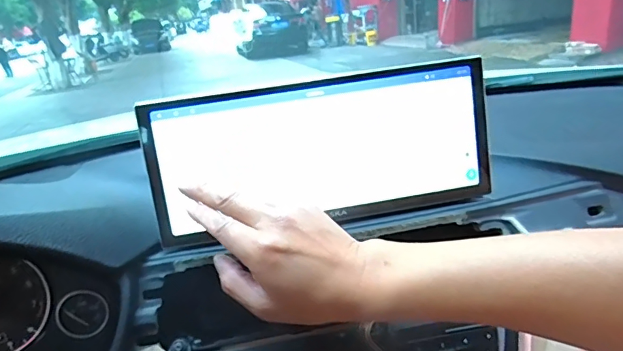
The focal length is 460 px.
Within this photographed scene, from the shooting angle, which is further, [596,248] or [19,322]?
[19,322]

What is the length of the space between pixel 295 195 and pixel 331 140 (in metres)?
0.06

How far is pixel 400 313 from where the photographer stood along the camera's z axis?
32.6 centimetres

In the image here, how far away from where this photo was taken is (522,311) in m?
0.30

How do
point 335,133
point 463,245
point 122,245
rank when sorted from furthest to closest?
point 335,133, point 122,245, point 463,245

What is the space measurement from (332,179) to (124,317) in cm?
21.9

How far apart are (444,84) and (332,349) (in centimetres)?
26.7

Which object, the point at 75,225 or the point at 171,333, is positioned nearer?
the point at 75,225

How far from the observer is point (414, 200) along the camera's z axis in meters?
0.44

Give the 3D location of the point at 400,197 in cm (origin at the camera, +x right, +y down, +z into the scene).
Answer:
(8.6, 2.1, 44.4)

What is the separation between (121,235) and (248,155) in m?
0.13

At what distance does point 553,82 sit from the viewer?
0.82 metres

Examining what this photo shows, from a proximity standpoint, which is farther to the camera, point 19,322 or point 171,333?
point 171,333

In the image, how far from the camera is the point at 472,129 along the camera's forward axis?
0.45m

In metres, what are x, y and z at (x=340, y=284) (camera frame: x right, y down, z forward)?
(0.021, 0.079, 0.332)

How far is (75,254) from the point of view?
342 millimetres

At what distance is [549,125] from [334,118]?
0.30m

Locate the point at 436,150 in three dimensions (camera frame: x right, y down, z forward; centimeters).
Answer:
(12.2, -2.5, 45.1)

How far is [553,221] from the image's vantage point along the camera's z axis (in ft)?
1.52

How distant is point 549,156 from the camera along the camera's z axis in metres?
0.51

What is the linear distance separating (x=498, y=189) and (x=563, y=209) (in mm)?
72

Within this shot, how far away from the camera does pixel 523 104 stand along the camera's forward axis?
0.62 metres

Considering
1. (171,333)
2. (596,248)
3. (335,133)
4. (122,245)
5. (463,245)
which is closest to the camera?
(596,248)
